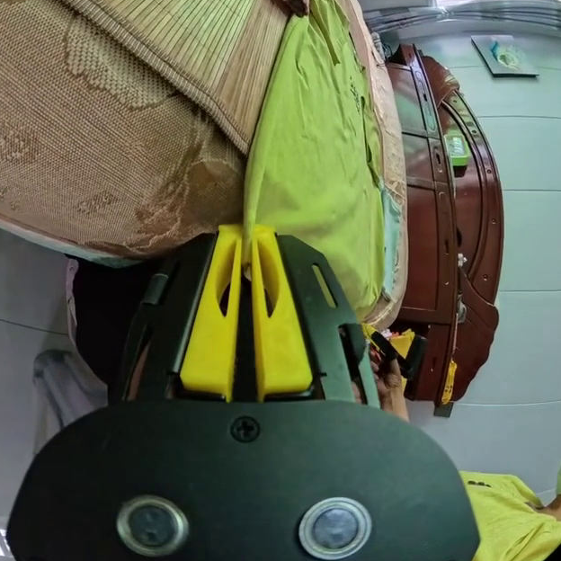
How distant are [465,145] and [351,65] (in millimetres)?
1375

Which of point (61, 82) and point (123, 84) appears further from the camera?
point (123, 84)

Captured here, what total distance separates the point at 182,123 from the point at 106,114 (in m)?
0.052

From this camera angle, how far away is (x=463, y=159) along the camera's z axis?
1.407 meters

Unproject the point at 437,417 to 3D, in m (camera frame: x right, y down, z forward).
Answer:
(1.017, 0.911, 1.373)

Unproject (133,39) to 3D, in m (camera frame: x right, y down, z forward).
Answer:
(-0.083, -0.139, 0.086)

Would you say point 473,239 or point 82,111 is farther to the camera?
point 473,239

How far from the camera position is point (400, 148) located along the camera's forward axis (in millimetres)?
1374

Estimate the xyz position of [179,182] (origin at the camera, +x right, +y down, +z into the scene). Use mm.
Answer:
(-75, -72, 170)

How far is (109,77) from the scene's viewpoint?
8.9 centimetres

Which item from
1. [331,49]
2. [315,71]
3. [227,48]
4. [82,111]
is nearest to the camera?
[82,111]

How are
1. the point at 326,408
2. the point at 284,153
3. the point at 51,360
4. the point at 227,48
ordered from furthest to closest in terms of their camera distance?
1. the point at 51,360
2. the point at 284,153
3. the point at 227,48
4. the point at 326,408

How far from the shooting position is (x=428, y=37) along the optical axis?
1.724m

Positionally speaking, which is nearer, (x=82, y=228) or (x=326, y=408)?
(x=326, y=408)

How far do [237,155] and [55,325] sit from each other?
0.777 m

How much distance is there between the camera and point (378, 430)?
0.183 ft

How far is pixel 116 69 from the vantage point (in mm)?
90

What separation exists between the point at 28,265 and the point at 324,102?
2.812 feet

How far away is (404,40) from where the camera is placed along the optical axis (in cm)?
181.7

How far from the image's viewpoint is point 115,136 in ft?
0.380

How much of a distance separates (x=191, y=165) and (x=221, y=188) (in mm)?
36

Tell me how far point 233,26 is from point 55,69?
0.596ft

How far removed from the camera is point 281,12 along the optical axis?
252 mm
